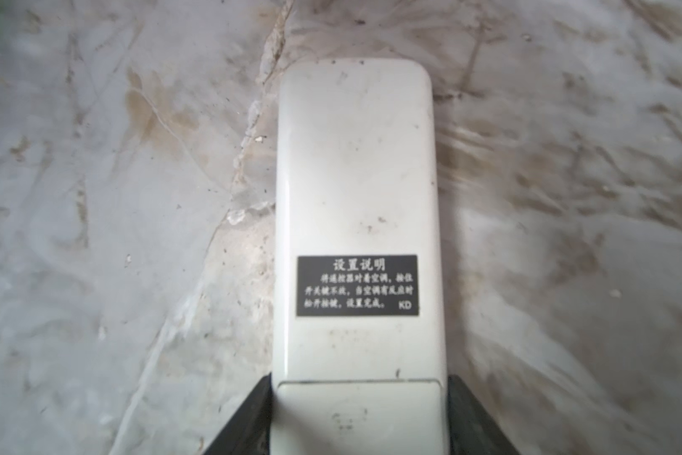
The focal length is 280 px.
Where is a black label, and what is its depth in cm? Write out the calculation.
Position in the image: (343, 285)
Edges: (297, 285), (417, 285)
Apparent span = 417 - 297 = 120 px
Real span: about 3.7 cm
Distance = focal length * real span / apparent span = 280 * 3.7 / 120 = 8.6 cm
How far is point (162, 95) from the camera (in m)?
0.15
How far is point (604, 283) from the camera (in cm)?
10.1
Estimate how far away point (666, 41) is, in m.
0.11
